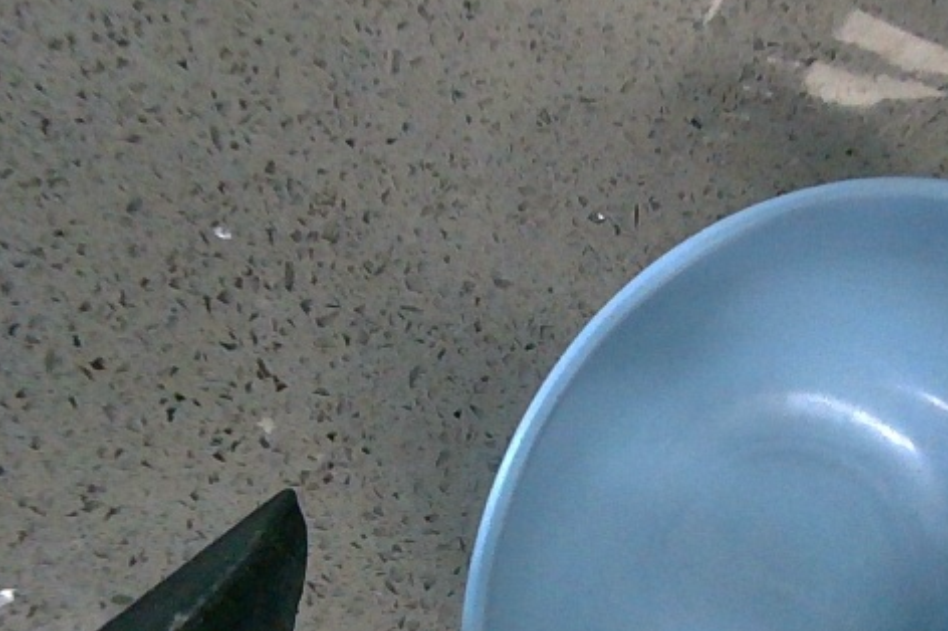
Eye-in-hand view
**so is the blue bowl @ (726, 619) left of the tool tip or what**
No.

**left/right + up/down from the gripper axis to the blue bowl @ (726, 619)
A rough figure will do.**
0.02 m right, then 0.05 m down.

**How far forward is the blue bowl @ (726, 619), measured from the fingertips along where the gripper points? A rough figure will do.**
0.03 m.

